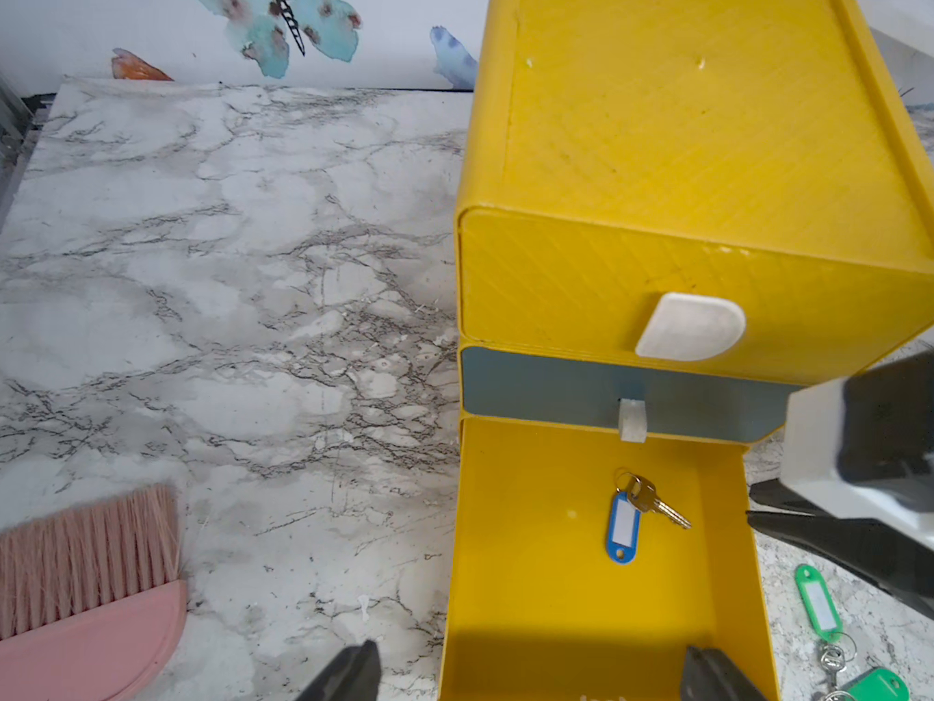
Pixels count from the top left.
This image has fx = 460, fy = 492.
gripper aim correction toward the yellow plastic drawer located at column 696, row 149 (cm; use signs: + is right and up):
(6, 9)
the pink hand brush L-R distance from jaws (cm; use signs: + is right):
-27
fingertip approach offset of the pink hand brush (cm):
13
